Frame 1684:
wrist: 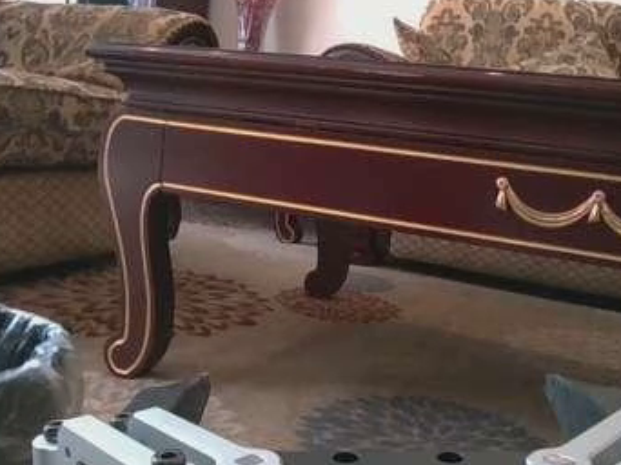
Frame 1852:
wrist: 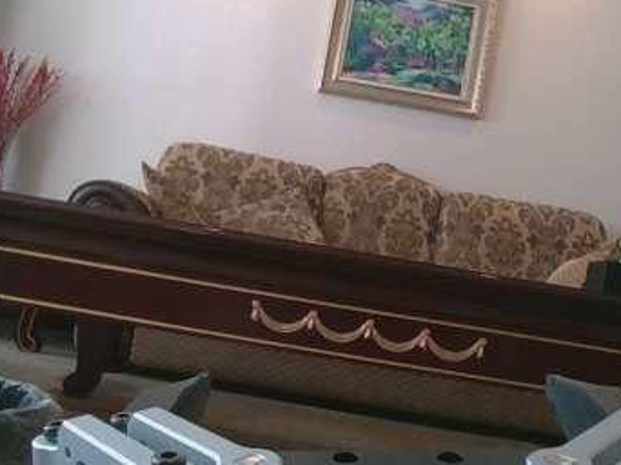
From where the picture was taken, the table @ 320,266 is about 53.5 inches away.
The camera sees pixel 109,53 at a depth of 141.2 inches.
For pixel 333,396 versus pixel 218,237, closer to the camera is pixel 218,237.
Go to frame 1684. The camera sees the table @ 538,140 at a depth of 32.4 inches.
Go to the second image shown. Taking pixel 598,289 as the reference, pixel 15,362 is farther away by 32.6 inches.
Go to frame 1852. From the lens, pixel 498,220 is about 123.7 inches away.
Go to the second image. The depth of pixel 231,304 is 54.3 inches.
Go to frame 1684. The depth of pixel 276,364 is 49.9 inches.
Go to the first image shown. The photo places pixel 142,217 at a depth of 43.3 inches.
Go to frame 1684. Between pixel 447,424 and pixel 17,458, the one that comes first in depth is pixel 17,458.
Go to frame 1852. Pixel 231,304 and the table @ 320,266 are 7.4 inches apart.
